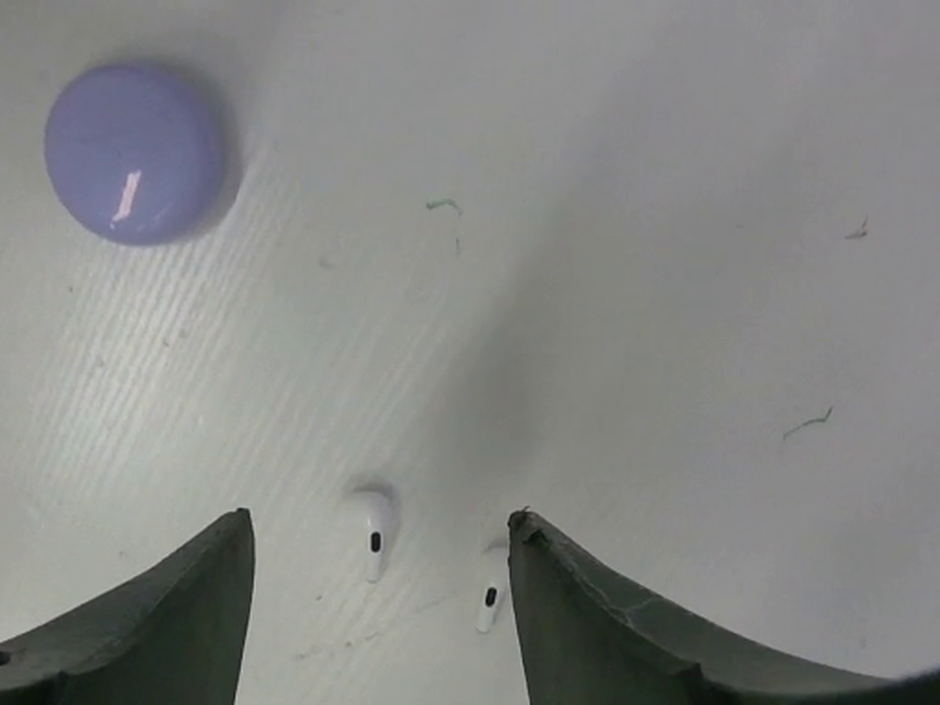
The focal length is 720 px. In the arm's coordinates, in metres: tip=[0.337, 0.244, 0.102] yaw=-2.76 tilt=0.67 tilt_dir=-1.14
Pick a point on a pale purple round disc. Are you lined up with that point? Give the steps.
Pale purple round disc: at (138, 153)
Where the gripper would land if lowered vertically: (393, 437)
Gap right in the picture ≈ -0.070 m
Gap up in the picture ≈ 0.084 m
Picture right, in the arm's axes = (cos(yaw), sin(yaw)) = (cos(-2.76), sin(-2.76)) = (-0.928, -0.372)
Picture up, in the arm's axes = (-sin(yaw), cos(yaw)) = (0.372, -0.928)
Move = gap right × picture right + gap up × picture up = -0.070 × (-0.928, -0.372) + 0.084 × (0.372, -0.928) = (0.096, -0.052) m
Goal = tip + move = (0.337, 0.244) + (0.096, -0.052) = (0.433, 0.192) m
Distance to move = √(0.096² + (-0.052)²) = 0.109 m
Lined up (within 0.02 m)? 0.109 ≥ 0.02, so no
